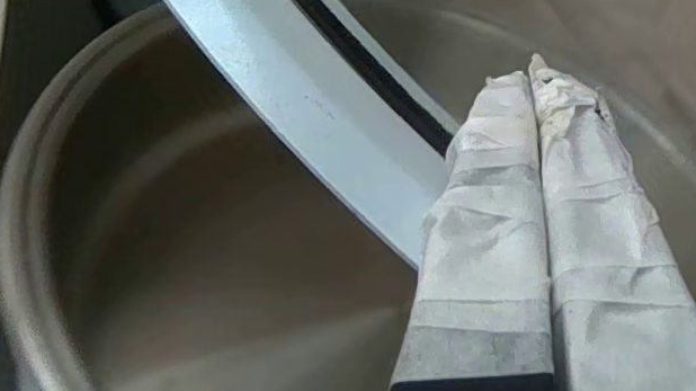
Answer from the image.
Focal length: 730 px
Prompt: Camera distance of point (x=197, y=72)? Answer in millimetres.
Response: 340 mm

Prompt: How far away from the viewer does point (x=225, y=370) sit? Answer in millimetres.
Response: 318 mm

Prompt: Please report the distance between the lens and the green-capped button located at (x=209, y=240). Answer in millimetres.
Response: I can't answer that: there isn't a green-capped button in the photo.

Prompt: At which pixel can you see the open pot, and how far away, in millimetres?
Response: (x=89, y=261), 313 mm

